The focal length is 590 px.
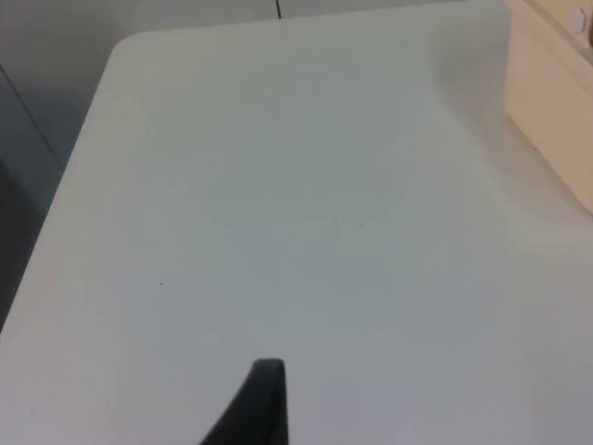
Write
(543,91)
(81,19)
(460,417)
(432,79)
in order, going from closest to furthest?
(460,417) < (543,91) < (432,79) < (81,19)

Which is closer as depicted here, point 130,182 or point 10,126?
point 130,182

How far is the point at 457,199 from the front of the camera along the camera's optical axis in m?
0.524

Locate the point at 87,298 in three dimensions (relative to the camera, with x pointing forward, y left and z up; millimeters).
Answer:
(498, 175, -64)

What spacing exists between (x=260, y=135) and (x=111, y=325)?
0.818 feet

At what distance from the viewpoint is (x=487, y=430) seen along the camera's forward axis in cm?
38.4

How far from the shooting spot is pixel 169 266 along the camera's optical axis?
51.0 cm

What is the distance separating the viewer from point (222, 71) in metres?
0.705

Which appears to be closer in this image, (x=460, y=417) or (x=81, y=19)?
(x=460, y=417)

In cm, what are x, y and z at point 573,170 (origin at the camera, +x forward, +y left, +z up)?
(49.6, -23.1, 4.3)

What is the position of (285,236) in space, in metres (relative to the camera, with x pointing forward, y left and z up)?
(0.518, 0.009, -0.013)

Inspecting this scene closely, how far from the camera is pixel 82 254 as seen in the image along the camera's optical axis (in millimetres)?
533

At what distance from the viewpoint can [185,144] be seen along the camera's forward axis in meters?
0.621

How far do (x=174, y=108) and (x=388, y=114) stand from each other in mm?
239

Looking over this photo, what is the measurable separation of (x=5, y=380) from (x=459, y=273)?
0.361 m

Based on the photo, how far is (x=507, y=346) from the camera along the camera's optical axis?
1.384ft

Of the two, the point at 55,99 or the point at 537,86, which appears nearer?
the point at 537,86

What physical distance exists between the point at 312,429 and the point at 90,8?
24.28 inches

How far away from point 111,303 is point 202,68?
13.36 inches

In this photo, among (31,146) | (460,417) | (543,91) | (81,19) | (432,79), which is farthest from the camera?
(31,146)

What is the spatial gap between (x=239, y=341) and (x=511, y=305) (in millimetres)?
208

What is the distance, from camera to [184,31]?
0.777m

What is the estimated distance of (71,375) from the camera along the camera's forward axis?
1.472ft
